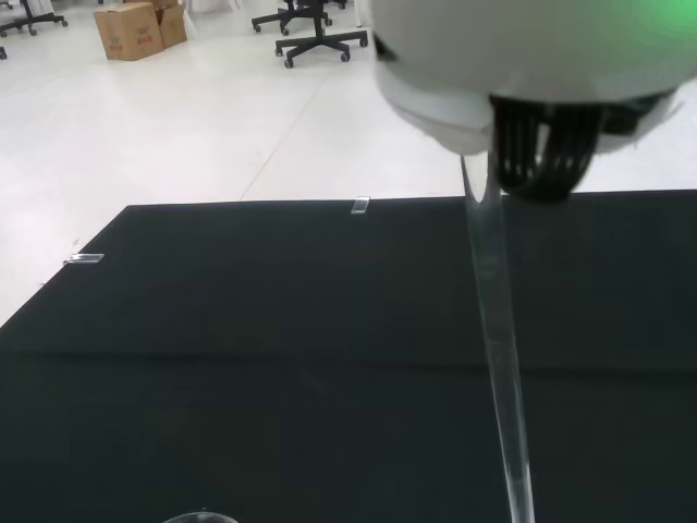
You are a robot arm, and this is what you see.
What distance is the spot at pixel [3, 163] from the camera at?
323 centimetres
From the camera's point of view, is the spot at pixel [290, 187] or the spot at pixel [260, 144] farther away?
The spot at pixel [260, 144]
which of the spot at pixel [46, 193] and the spot at pixel [367, 55] does the camera see from farther away
The spot at pixel [367, 55]
Out of the spot at pixel [449, 246] and the spot at pixel [471, 332], which one is the farther away?
The spot at pixel [449, 246]
How much distance lies between the spot at pixel [367, 55] and the spot at pixel [260, 144], point to point?
148 centimetres
Measure the spot at pixel [46, 193] to the spot at pixel [3, 163], straight line.
57 centimetres
I'd like to know the distance between the spot at pixel [471, 332] and the spot at pixel [290, 187].
202 centimetres
